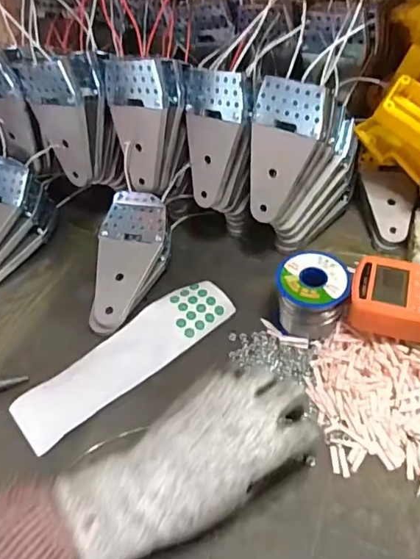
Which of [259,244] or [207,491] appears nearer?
[207,491]

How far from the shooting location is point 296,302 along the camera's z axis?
45.4 centimetres

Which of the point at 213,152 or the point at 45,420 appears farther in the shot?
the point at 213,152

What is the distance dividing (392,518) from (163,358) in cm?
22.6

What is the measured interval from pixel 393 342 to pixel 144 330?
9.09 inches

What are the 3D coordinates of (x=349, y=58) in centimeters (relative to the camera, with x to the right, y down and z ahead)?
(14.5, -23.2, 51.4)

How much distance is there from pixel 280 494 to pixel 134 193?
12.79 inches

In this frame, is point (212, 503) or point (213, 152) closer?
point (212, 503)

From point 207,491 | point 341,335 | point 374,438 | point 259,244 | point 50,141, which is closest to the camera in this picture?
point 207,491

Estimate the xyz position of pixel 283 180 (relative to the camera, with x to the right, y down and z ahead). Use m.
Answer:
(0.071, -0.097, 0.482)

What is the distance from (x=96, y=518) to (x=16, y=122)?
1.314 feet

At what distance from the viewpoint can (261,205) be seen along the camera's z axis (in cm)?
50.0

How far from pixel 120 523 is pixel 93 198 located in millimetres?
405

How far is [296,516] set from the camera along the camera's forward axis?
1.275 feet

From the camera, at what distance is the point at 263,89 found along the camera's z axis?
0.46 m

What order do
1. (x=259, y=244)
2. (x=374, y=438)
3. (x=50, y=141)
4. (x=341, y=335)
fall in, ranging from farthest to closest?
(x=259, y=244) → (x=50, y=141) → (x=341, y=335) → (x=374, y=438)

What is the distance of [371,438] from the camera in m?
0.42

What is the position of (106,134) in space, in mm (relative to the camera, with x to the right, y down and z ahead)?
(-111, -157, 531)

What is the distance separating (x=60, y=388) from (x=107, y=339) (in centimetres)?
6.2

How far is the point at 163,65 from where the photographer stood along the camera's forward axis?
474mm

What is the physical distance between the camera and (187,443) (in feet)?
1.09

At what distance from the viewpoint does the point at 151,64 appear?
46.0 centimetres

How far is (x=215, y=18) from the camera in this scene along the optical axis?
548 millimetres
